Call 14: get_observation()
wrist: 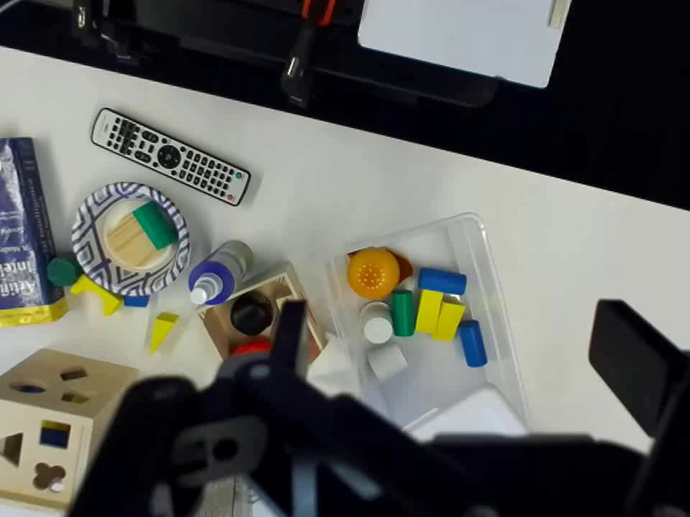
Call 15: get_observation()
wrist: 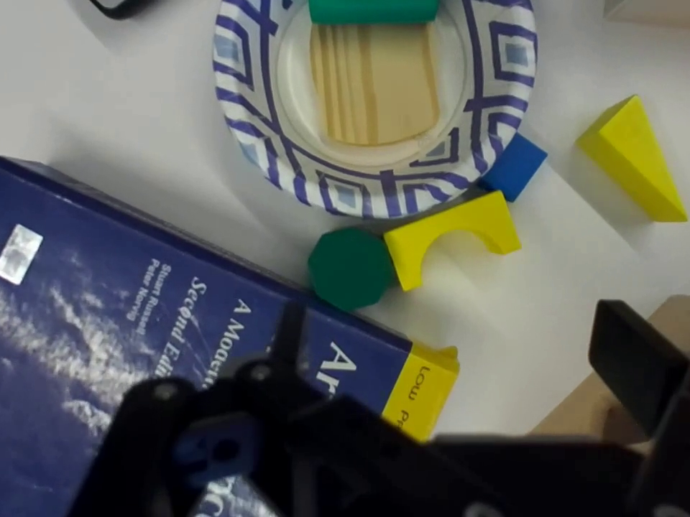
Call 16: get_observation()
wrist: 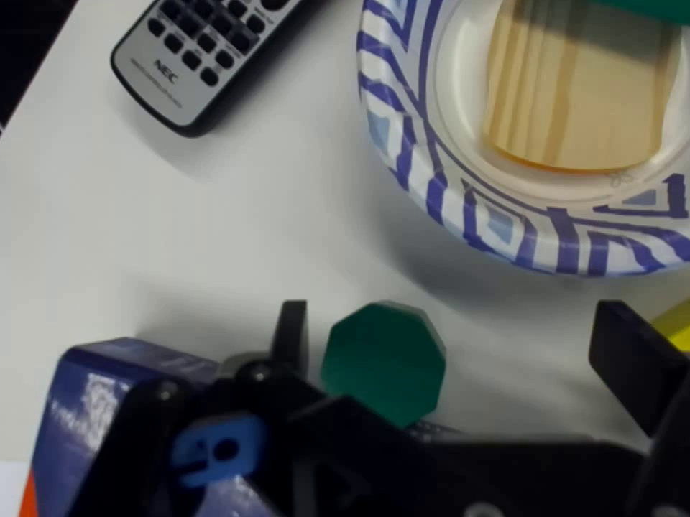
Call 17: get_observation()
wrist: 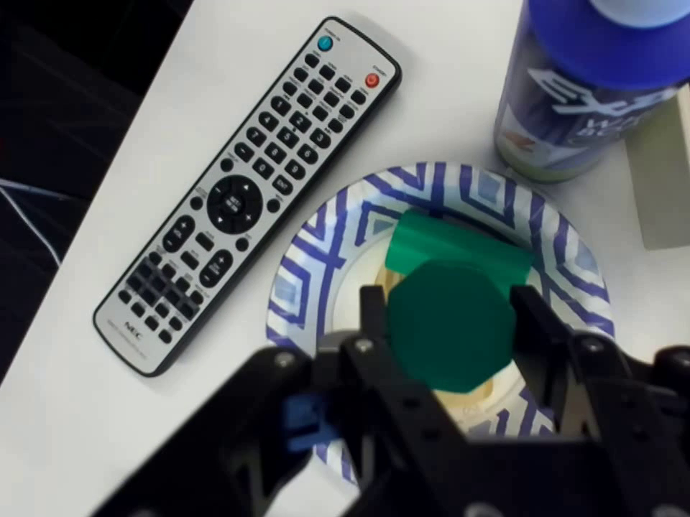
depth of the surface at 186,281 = 27.1 cm.
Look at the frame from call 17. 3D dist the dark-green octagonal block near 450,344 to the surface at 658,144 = 13.2 cm.
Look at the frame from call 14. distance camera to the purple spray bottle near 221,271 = 60.1 cm.
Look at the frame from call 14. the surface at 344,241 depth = 73.1 cm.
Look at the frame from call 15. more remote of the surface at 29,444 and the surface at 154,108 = The surface at 154,108.
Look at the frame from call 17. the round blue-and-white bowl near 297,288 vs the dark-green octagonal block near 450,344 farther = The round blue-and-white bowl.
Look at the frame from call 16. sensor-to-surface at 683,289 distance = 18.9 cm.
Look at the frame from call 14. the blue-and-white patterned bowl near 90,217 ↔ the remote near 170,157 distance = 13.2 cm.
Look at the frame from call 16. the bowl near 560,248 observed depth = 16.1 cm.
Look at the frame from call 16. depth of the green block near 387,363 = 17.1 cm.
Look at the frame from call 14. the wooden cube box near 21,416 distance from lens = 63.2 cm.
